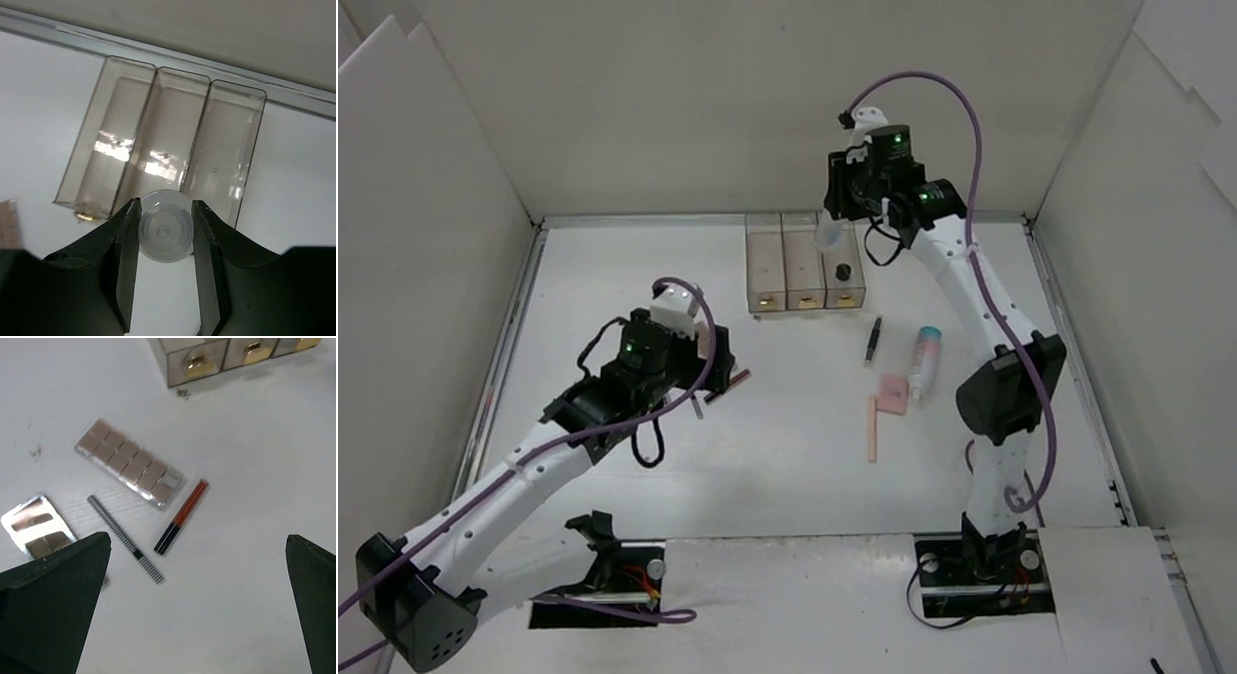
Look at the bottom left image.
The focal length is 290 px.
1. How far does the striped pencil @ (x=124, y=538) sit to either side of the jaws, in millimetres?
left: 90
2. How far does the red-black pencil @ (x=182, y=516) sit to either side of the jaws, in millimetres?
left: 24
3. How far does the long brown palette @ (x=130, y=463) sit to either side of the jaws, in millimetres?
left: 88
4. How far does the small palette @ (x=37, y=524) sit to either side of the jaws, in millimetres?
left: 186
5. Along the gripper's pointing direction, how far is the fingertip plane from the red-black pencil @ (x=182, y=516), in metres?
0.125
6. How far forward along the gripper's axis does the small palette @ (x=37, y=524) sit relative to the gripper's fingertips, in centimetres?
10.7
